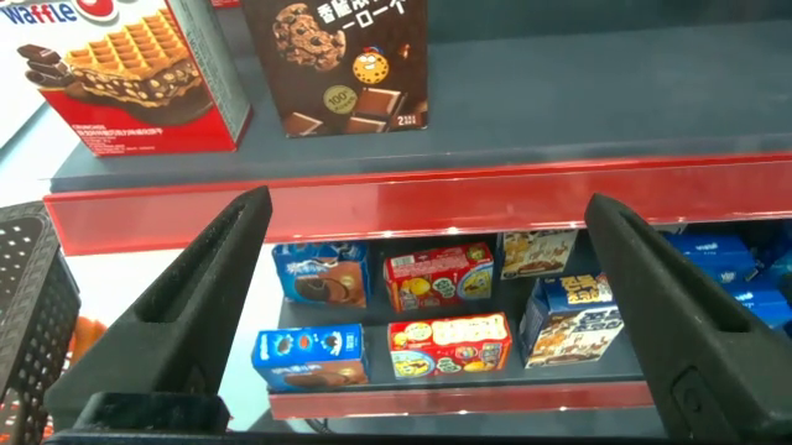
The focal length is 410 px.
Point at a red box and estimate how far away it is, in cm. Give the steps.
Position in the image: (449, 345)
Opposite edges: (391, 352), (512, 340)
Size in pixels = sqrt((512 - 391)^2 + (352 - 340)^2) = 122 px
Actual size ≈ 13.8 cm
Depth = focal length * actual size / size in pixels = 410 * 13.8 / 122 = 46.4 cm
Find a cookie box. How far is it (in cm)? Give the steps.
Position in the image: (309, 359)
Opposite edges: (252, 362), (364, 355)
Size in pixels = sqrt((364 - 252)^2 + (362 - 355)^2) = 112 px
Actual size ≈ 12.6 cm
Depth = focal length * actual size / size in pixels = 410 * 12.6 / 112 = 46.1 cm
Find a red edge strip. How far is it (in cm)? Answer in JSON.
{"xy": [620, 394], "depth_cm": 49.7}
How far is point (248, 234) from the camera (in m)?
0.107
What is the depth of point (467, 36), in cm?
30.1
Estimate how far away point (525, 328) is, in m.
0.486
